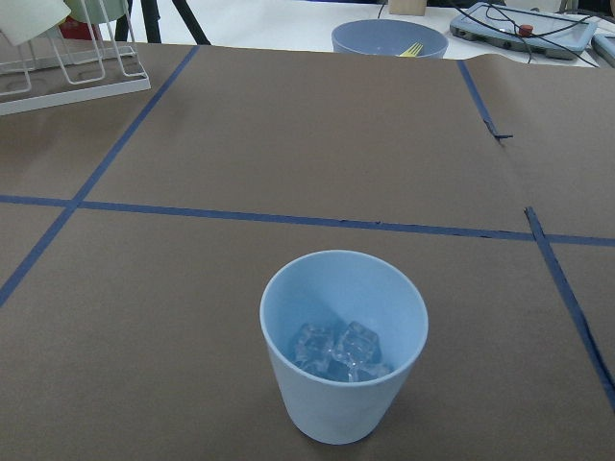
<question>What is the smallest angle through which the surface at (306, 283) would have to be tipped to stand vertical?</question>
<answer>approx. 6 degrees</answer>
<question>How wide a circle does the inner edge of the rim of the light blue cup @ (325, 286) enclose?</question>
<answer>approx. 72 millimetres</answer>
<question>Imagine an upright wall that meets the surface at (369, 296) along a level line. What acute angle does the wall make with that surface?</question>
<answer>approx. 6 degrees</answer>
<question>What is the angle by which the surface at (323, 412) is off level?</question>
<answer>approx. 82 degrees</answer>
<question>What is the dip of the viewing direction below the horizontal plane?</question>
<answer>approx. 41 degrees</answer>
